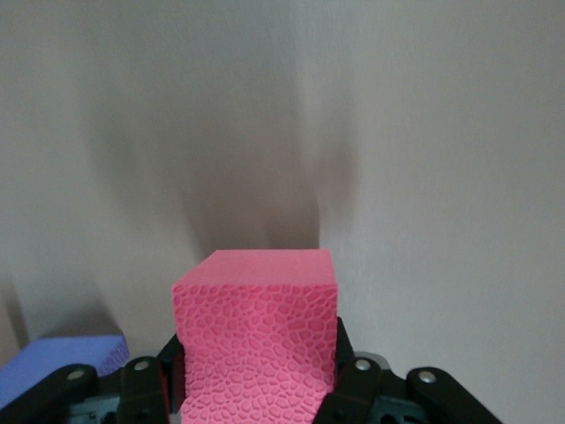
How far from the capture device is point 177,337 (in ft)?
0.441

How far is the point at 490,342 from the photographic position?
0.707 feet

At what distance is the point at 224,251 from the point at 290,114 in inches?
3.16

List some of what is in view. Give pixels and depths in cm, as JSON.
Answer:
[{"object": "purple cube", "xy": [55, 350], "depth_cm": 20.8}, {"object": "red block", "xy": [256, 328], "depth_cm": 12.6}]

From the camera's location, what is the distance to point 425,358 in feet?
0.719

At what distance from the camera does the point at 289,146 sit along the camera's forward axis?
0.185 m

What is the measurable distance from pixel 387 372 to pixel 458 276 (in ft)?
0.364

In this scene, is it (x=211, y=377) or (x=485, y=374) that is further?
(x=485, y=374)

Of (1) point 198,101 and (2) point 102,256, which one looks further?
(2) point 102,256

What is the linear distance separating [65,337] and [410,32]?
0.271 m

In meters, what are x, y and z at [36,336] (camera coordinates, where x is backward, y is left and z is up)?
(-0.220, 0.162, -0.079)

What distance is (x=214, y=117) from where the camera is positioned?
0.598 feet

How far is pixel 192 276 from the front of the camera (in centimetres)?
13.6

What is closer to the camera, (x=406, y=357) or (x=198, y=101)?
(x=198, y=101)

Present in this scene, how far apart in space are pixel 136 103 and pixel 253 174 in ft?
0.238

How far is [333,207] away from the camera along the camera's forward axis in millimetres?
194

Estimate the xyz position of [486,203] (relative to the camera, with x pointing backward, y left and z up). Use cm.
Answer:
(-19.2, -11.4, 0.7)

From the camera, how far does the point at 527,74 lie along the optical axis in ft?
0.572
